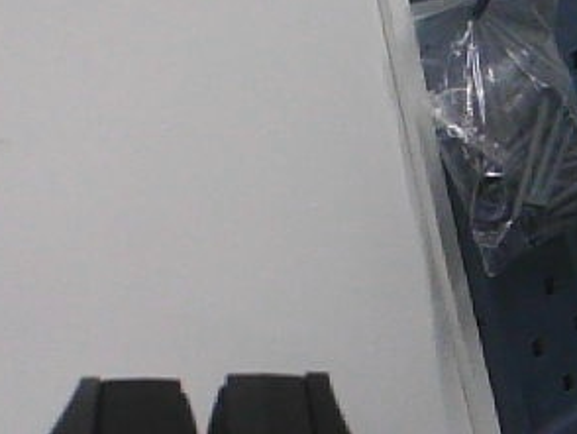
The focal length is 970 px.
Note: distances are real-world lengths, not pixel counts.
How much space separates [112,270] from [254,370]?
15.7cm

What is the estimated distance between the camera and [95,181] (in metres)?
0.777

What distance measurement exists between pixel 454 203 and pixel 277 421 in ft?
2.974

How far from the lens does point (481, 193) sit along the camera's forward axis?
942 millimetres

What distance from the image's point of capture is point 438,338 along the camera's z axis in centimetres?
102.6

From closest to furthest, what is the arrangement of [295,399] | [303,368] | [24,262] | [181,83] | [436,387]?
[295,399] → [24,262] → [181,83] → [303,368] → [436,387]

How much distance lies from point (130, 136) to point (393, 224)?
0.308 meters

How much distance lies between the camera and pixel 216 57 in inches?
33.04

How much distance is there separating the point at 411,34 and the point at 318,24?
0.347 feet

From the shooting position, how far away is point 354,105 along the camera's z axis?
0.937 metres

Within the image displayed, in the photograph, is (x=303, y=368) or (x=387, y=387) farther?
(x=387, y=387)

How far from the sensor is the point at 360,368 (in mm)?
965

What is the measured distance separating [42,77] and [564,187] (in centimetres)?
52.8

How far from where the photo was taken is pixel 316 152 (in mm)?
914

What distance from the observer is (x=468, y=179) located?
949mm

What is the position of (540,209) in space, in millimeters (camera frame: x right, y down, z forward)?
(240, -7, 956)

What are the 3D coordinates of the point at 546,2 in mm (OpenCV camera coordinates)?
(261, -218, 1014)

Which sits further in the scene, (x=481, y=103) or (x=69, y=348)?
(x=481, y=103)

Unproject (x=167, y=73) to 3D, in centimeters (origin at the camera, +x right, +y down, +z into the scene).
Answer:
(-10.2, -12.1, 81.2)

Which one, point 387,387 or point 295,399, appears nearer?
point 295,399

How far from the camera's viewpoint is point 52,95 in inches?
29.48

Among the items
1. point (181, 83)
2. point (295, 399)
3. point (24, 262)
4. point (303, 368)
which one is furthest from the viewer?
point (303, 368)

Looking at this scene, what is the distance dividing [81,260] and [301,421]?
691 mm
